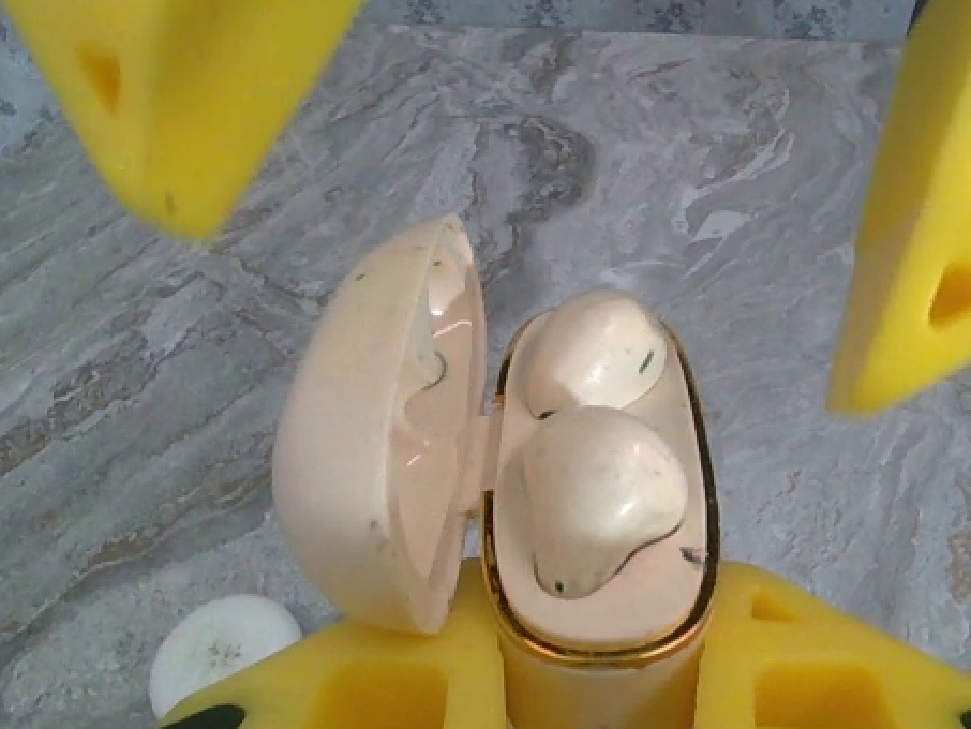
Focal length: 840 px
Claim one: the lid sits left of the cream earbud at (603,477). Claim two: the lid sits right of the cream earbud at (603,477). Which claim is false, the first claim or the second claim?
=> the second claim
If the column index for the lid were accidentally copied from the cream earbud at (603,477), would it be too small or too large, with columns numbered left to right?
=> too large
